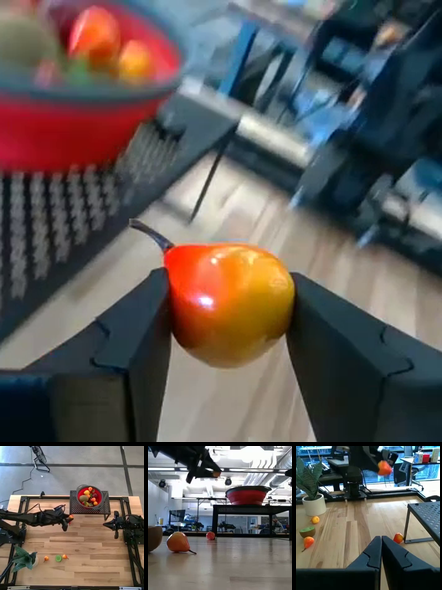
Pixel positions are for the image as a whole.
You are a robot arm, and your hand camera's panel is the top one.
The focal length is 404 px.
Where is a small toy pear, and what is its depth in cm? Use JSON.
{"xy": [229, 302], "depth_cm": 8.2}
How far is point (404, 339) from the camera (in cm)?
6.9
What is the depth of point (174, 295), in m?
0.09
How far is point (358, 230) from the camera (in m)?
0.55
